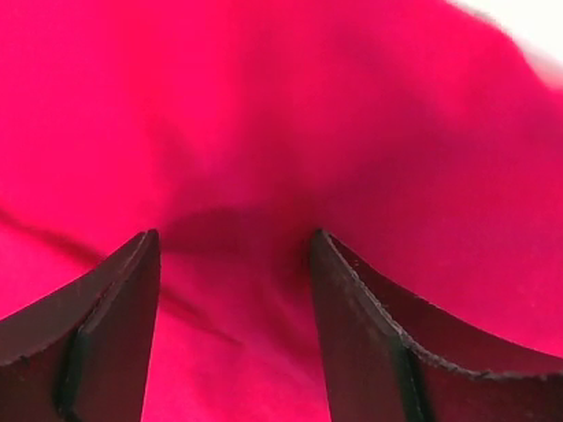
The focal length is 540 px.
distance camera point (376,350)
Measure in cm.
Looks like 8.6 centimetres.
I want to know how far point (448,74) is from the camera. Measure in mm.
Point (448,74) sits about 128 millimetres away.
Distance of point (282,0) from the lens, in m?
Roughly 0.128 metres.
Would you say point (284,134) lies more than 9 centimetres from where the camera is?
yes
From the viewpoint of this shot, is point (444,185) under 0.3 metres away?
yes
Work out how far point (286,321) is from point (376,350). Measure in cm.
I get 7.6 centimetres.
